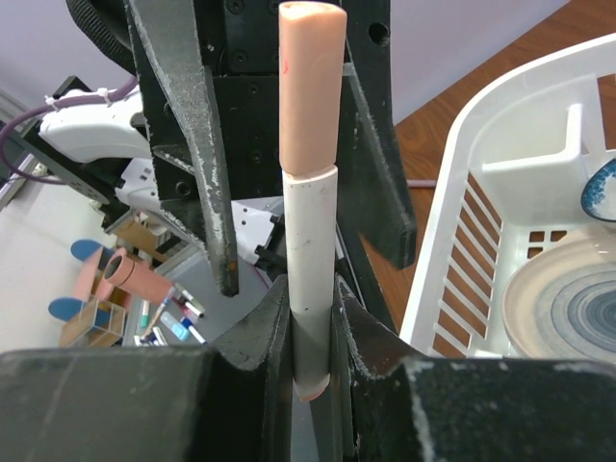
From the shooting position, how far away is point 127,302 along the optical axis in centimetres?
232.2

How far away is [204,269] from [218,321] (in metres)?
0.164

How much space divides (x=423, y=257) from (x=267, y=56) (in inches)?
9.18

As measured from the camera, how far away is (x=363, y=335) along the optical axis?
3.46 inches

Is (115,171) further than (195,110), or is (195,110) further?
(115,171)

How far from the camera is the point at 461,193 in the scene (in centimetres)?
37.5

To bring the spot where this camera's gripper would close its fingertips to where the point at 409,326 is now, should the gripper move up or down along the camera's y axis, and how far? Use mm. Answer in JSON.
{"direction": "down", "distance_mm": 54}

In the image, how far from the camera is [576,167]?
36.3 centimetres

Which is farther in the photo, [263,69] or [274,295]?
[263,69]

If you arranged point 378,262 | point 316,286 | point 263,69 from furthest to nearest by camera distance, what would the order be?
point 378,262 → point 263,69 → point 316,286

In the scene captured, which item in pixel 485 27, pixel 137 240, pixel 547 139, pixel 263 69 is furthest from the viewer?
pixel 137 240

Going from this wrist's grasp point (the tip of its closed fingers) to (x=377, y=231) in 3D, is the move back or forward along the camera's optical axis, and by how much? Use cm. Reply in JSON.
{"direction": "back", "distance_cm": 3.5}

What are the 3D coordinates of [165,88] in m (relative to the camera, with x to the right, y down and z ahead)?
(-0.042, -0.042, 0.105)

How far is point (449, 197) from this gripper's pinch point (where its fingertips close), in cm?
25.2

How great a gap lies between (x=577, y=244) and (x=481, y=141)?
14.0 cm

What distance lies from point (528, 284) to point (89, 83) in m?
0.681

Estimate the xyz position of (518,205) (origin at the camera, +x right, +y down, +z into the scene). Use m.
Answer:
(0.230, -0.036, 0.427)

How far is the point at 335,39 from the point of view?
0.068 metres

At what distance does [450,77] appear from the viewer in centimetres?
69.0

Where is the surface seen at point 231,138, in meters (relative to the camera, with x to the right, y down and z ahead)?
(-0.034, -0.040, 0.152)

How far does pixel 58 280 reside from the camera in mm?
2347

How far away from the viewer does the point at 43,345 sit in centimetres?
207.7

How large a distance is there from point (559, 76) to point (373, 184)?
0.368 m

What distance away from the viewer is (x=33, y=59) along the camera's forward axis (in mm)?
563

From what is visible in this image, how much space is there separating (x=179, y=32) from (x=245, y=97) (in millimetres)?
40

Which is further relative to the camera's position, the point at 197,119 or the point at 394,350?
the point at 197,119

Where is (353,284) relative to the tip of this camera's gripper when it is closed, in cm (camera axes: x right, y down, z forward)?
(5.9, 5.4, 42.3)
